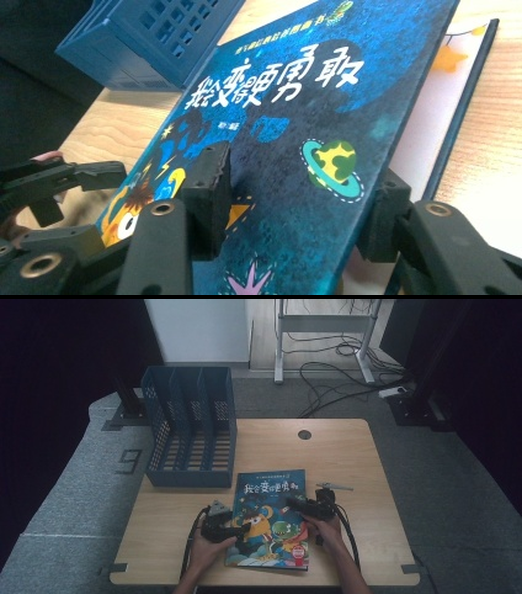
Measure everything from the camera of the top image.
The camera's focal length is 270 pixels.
extra depth of the spot at pixel (281, 37) over the white inner page at (431, 123) - 7.1 centimeters
farther one between the raised cover at (295, 93) and the spot at pixel (258, 272) - the raised cover at (295, 93)
depth of the spot at pixel (187, 252) - 5.6 centimeters
the spot at pixel (147, 57) range from camera - 25.0 centimeters
viewer distance to the spot at pixel (314, 127) - 9.2 centimeters
